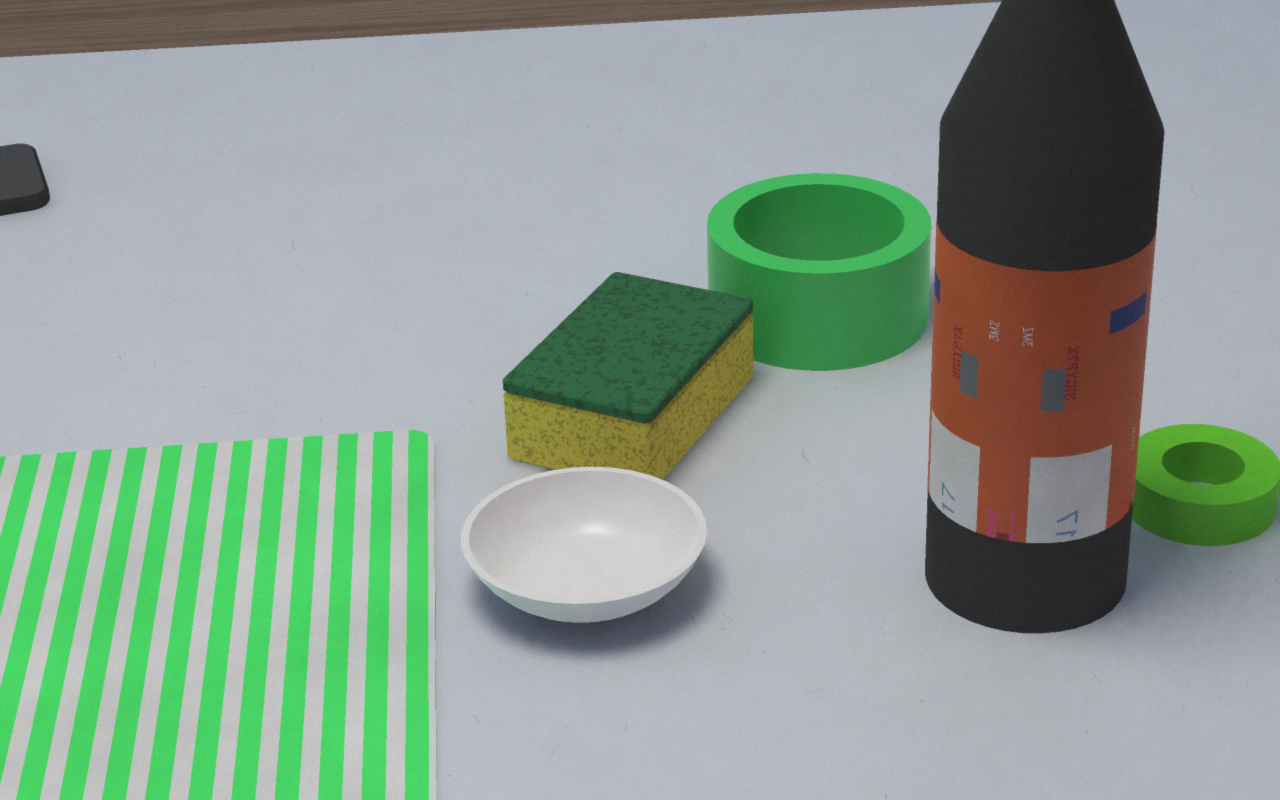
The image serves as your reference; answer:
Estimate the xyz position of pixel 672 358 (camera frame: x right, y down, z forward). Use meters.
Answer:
(0.013, -0.017, 1.014)

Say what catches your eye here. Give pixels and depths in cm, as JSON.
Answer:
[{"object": "bowl", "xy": [584, 542], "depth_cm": 96.2}, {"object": "sponge", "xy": [629, 377], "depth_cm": 100.2}]

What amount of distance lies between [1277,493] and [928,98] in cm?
42.6

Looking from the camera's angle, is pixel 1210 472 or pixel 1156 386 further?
pixel 1156 386

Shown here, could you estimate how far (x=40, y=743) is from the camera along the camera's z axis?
86.8 cm

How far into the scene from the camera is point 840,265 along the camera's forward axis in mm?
1061

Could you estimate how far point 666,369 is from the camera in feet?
3.30

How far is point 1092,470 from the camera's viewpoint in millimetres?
877

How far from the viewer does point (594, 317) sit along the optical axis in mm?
1047

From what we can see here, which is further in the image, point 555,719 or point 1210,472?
point 1210,472

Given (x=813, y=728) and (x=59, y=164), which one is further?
(x=59, y=164)

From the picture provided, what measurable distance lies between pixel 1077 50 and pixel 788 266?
0.887ft

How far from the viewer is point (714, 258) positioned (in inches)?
42.87

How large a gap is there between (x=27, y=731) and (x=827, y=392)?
372 mm

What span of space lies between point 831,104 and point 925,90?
0.177ft

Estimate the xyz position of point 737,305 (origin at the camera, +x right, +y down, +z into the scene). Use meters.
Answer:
(0.041, -0.040, 1.052)

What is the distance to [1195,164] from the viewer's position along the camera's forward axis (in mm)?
1247

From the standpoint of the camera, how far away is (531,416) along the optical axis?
3.299 feet
